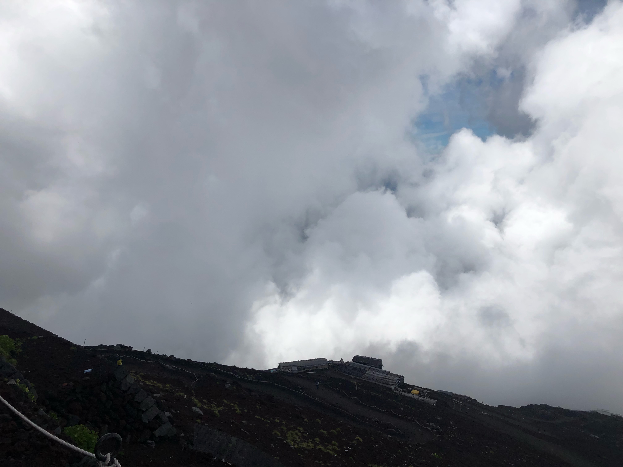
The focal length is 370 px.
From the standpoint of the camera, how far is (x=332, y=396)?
65062 millimetres

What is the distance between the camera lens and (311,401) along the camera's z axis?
186 ft

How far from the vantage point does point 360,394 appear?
69375 millimetres

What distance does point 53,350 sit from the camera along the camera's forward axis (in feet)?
104

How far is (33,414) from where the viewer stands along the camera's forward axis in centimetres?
1894

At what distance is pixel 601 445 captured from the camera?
232 feet

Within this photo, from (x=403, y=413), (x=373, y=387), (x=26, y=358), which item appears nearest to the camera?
(x=26, y=358)

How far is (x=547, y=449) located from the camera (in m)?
63.8

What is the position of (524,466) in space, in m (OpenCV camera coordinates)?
(30.26, 33.25, 52.38)

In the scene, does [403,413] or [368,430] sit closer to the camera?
[368,430]

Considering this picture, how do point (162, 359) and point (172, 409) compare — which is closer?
point (172, 409)

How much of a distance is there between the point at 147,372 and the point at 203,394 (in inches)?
365

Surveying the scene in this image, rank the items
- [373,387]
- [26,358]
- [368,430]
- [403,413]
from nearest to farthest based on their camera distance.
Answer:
[26,358], [368,430], [403,413], [373,387]

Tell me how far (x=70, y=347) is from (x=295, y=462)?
878 inches

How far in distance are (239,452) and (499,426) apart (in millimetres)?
63461

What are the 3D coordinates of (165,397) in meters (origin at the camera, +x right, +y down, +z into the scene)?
(-14.16, 15.93, 35.62)

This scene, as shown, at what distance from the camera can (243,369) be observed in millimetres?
67562

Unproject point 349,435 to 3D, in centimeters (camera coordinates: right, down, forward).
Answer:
(450, 2389, 4344)

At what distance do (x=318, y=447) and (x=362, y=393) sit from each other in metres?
34.7

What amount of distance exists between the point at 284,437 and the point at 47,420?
77.0ft

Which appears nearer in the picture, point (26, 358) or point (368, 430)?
point (26, 358)

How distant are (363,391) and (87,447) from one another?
192 feet

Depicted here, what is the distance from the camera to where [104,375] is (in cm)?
2853
